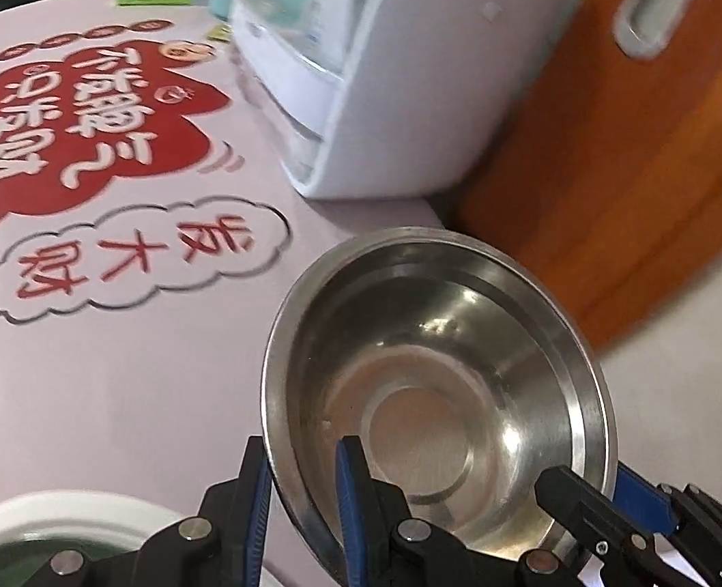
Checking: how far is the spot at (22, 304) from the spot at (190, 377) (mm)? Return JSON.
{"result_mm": 125}
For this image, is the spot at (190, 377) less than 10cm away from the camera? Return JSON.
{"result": false}
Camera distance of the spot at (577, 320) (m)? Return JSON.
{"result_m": 0.265}
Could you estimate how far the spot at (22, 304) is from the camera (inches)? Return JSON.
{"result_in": 7.9}
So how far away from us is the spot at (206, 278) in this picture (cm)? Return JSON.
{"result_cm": 25.6}
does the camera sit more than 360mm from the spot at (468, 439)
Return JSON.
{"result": false}
